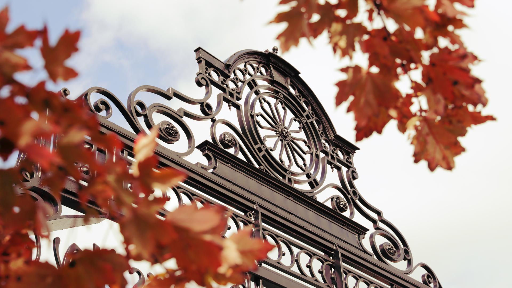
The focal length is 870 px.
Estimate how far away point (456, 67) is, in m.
1.066
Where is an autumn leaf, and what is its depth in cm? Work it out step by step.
Pixel: (73, 271)
Endpoints: (8, 276), (128, 267)
Size in the image = sqrt((128 - 8)^2 + (276 - 267)^2) = 120 px
Real size ≈ 11.7 cm
Depth = focal length * real size / size in the image = 870 * 11.7 / 120 = 84.8 cm
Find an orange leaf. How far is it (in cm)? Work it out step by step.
Pixel: (368, 99)
Endpoints: (359, 66), (378, 132)
Size in the image = sqrt((378 - 359)^2 + (132 - 66)^2) = 69 px
Real size ≈ 8.4 cm
Depth = focal length * real size / size in the image = 870 * 8.4 / 69 = 105.9 cm
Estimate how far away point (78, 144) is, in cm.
85.1
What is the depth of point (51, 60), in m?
0.874
